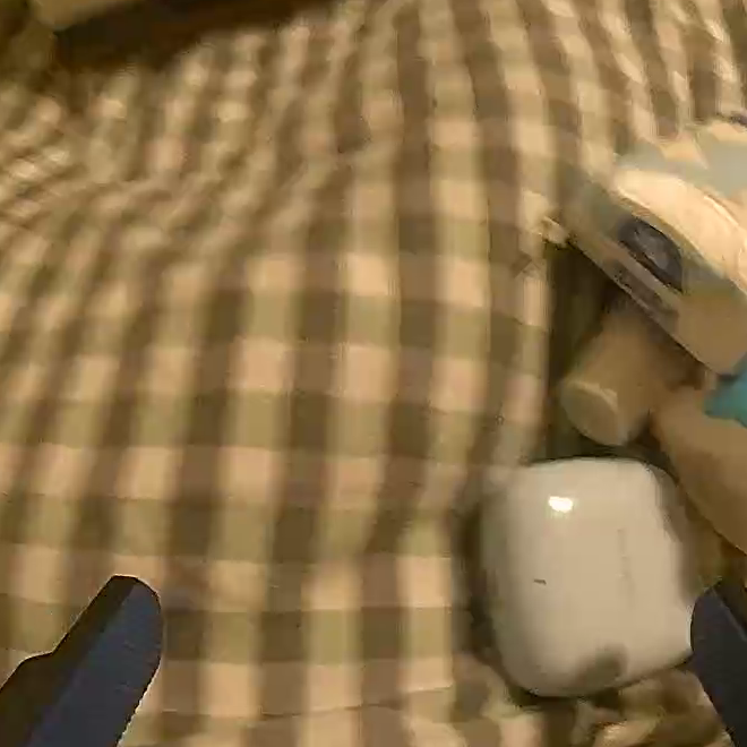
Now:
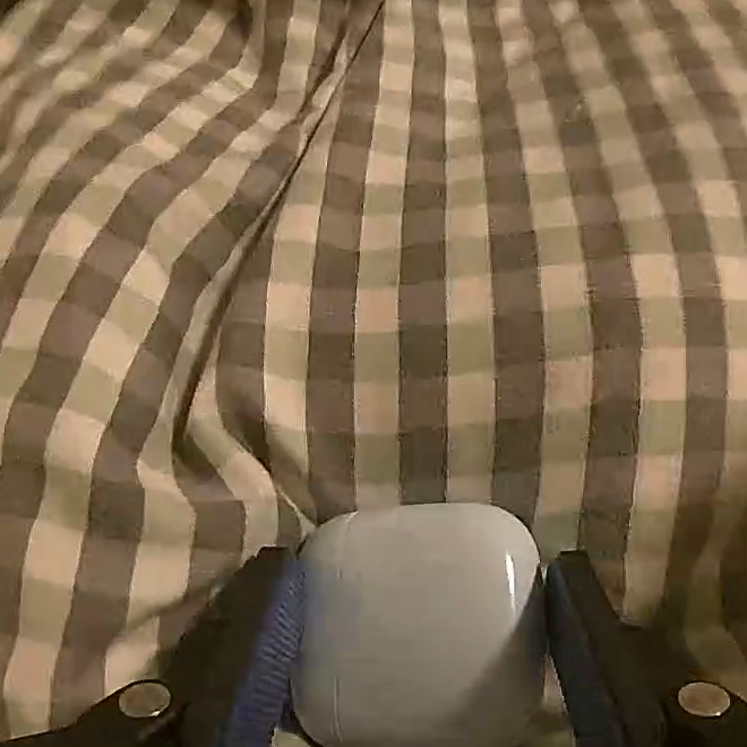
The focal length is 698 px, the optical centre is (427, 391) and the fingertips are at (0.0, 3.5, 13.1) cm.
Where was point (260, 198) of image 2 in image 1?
[31, 264]
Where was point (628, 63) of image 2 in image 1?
[356, 96]
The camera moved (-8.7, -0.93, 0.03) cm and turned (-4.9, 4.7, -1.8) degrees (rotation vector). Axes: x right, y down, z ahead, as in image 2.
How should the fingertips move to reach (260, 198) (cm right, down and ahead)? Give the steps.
In image 1: (31, 264)
Lens distortion: too large to triangulate
Depth by eye ≈ 15.0 cm
Right of the camera ≈ -3.8 cm
Down from the camera ≈ -4.3 cm
From the fingertips = (right, down, depth) - fingertips = (-3.8, -4.3, 15.0) - (0.0, 3.5, 13.1) = (-3.8, -7.8, 1.9) cm
Between the fingers? no
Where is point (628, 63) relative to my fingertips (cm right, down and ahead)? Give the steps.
In image 1: (356, 96)
Lens distortion: too large to triangulate
Depth by eye ≈ 17.0 cm
Right of the camera ≈ 5.5 cm
Down from the camera ≈ -8.9 cm
From the fingertips = (right, down, depth) - fingertips = (5.5, -8.9, 17.0) - (0.0, 3.5, 13.1) = (5.5, -12.4, 3.9) cm
Between the fingers? no
